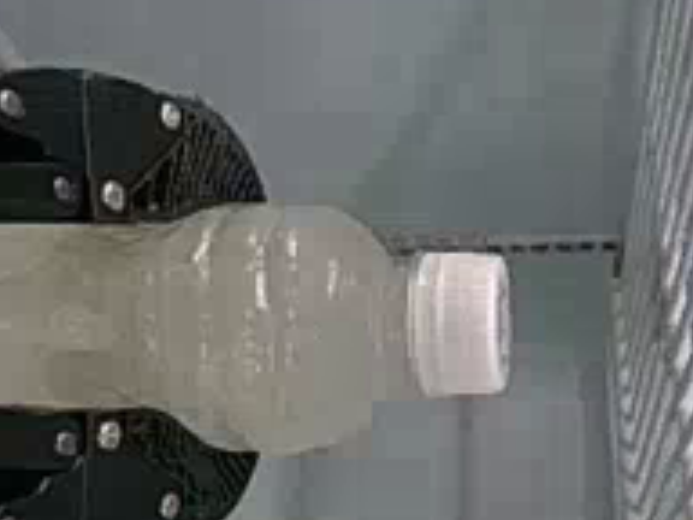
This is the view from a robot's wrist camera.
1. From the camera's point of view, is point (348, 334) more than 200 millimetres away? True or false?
false
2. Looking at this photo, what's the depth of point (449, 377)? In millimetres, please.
~158 millimetres
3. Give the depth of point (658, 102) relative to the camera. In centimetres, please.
~29.9 centimetres
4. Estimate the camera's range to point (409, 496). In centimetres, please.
~45.7 centimetres
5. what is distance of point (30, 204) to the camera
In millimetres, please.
~139 millimetres
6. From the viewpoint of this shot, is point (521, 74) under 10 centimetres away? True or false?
false
